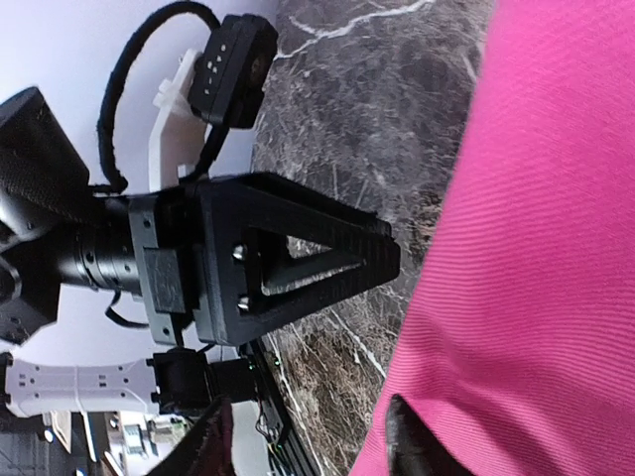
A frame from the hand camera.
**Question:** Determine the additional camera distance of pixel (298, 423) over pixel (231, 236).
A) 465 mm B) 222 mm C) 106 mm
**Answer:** B

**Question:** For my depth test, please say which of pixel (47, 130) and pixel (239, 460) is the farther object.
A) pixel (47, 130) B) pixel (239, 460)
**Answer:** B

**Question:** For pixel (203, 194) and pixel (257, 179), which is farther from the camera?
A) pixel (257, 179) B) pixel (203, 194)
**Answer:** A

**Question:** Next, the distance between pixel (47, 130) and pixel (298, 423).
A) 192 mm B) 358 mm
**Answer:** B

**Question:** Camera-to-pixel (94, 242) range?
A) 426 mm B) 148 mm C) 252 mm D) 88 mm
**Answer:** B

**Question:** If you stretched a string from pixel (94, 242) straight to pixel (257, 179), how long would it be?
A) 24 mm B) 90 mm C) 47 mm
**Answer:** B

